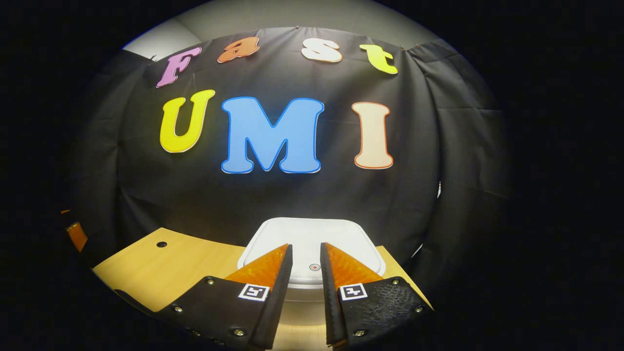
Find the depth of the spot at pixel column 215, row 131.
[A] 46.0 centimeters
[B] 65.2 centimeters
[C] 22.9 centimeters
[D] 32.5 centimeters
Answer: A
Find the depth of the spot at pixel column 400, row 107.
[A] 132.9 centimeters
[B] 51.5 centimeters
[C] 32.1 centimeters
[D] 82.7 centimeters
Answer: B
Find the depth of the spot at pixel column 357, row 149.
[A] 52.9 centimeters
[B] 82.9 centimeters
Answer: A
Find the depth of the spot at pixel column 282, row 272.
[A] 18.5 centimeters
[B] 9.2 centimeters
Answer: B
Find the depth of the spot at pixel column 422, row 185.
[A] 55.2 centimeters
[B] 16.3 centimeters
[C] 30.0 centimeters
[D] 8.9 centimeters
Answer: A
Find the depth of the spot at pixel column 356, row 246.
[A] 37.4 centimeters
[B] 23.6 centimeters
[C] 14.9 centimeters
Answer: B
